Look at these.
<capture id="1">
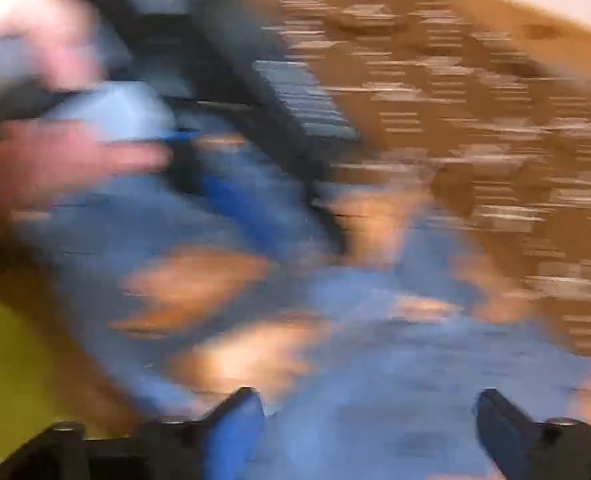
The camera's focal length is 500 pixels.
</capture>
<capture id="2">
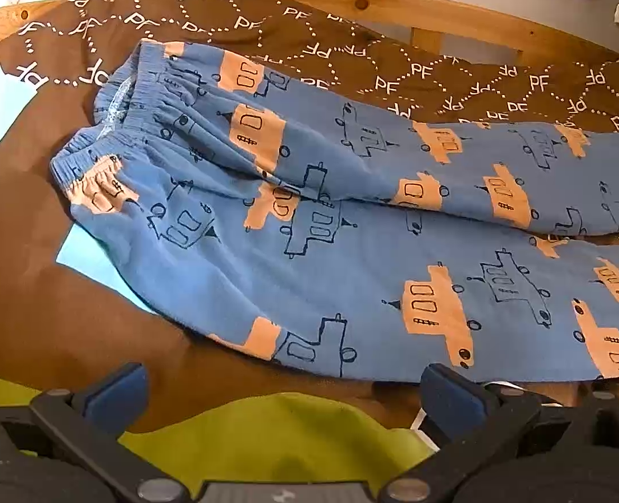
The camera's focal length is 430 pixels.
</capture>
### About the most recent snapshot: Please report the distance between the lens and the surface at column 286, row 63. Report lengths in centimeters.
47.9 cm

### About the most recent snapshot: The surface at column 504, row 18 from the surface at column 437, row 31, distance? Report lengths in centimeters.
12.0 cm

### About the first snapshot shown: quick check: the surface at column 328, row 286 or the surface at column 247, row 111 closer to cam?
the surface at column 247, row 111

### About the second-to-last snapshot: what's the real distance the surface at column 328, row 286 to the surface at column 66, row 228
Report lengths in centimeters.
15.7 cm

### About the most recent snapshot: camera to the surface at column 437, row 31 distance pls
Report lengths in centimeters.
59.5 cm

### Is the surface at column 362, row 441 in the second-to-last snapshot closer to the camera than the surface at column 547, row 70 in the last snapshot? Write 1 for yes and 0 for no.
1

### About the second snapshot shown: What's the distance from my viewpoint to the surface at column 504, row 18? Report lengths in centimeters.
56.1 cm

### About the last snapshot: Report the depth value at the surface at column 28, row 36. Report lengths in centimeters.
31.6 cm

